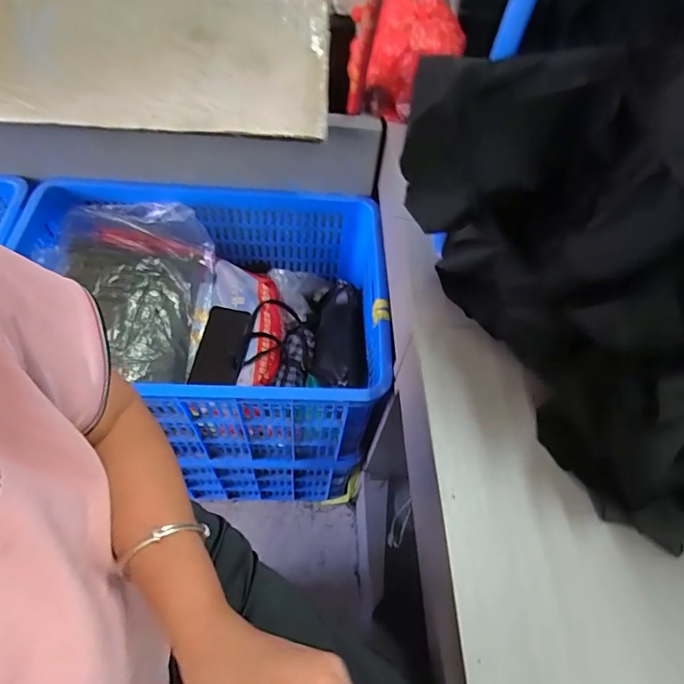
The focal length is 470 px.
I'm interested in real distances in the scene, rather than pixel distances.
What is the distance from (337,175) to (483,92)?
473mm

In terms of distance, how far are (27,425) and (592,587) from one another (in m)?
0.477

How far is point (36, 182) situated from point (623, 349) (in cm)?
90.0

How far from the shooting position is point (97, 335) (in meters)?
0.362

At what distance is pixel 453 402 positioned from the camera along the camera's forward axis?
49.8 centimetres

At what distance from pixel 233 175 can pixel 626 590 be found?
0.799 metres

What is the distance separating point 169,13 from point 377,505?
1.028 meters

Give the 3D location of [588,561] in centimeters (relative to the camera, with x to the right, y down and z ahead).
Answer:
(23.2, 20.6, 43.9)

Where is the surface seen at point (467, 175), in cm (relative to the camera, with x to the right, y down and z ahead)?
(11.2, -14.9, 41.7)

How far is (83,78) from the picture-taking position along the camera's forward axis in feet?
2.384

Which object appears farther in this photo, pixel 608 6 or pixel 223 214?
pixel 223 214

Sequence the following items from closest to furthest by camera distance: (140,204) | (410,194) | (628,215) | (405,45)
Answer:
(628,215), (410,194), (405,45), (140,204)

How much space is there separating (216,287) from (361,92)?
16.79 inches

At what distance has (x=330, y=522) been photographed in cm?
112.1

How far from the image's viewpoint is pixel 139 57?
2.530 ft

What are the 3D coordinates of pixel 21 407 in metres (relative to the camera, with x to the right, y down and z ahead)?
(-0.171, 0.035, 0.249)

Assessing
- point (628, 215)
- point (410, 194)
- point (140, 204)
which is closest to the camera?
point (628, 215)

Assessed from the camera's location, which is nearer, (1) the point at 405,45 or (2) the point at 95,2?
(1) the point at 405,45

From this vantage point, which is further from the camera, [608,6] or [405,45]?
[405,45]

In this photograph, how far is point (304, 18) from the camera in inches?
34.79

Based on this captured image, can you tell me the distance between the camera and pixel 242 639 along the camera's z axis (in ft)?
0.881

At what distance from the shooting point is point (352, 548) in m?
1.107

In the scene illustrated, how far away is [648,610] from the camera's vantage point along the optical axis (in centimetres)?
42.3
